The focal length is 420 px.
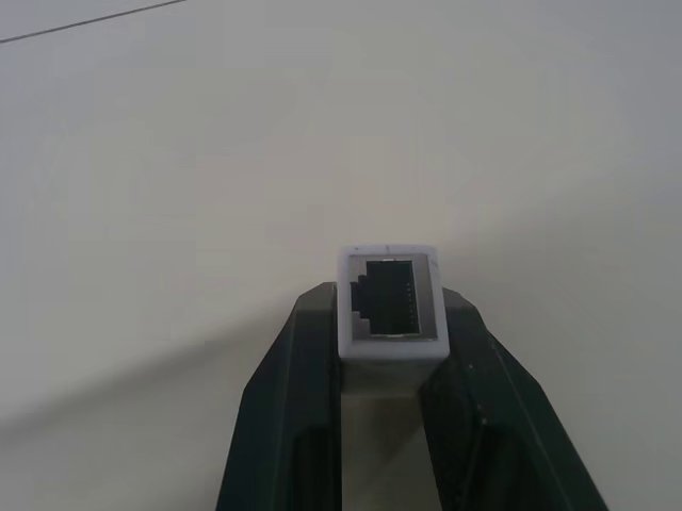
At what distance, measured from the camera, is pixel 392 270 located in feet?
0.249

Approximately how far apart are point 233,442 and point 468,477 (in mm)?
35

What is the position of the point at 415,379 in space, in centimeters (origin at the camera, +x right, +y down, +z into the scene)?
(1.3, 2.2, 7.6)

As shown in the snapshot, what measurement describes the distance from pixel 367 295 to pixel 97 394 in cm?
7.2

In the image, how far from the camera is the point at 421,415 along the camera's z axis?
0.082m

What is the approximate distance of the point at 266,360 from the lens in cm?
6.6

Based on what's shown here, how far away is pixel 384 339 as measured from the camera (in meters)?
0.068

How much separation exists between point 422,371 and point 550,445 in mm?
22

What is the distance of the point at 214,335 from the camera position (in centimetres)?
10.3

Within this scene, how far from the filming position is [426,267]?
0.076 meters

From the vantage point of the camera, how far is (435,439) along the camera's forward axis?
7.5 centimetres

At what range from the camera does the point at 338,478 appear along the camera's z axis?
0.217ft

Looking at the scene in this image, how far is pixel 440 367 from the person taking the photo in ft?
0.229

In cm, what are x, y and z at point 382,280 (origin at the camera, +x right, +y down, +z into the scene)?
(0.7, 0.4, 7.5)

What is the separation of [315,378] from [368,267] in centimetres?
2.3

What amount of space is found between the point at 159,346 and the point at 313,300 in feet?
0.157

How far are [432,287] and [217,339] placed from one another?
0.184 feet

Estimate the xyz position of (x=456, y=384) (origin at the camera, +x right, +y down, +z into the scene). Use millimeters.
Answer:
(17, 19, 62)
